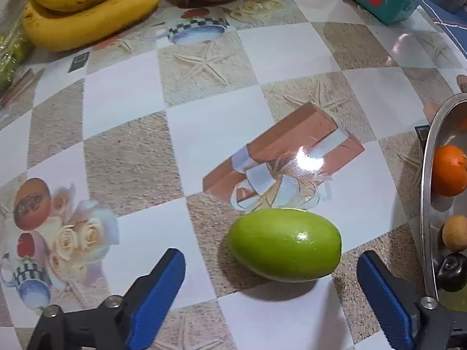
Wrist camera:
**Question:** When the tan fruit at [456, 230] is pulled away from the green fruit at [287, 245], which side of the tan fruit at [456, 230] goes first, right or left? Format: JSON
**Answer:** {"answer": "right"}

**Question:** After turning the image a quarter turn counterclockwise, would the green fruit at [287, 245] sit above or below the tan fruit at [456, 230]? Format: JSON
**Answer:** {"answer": "below"}

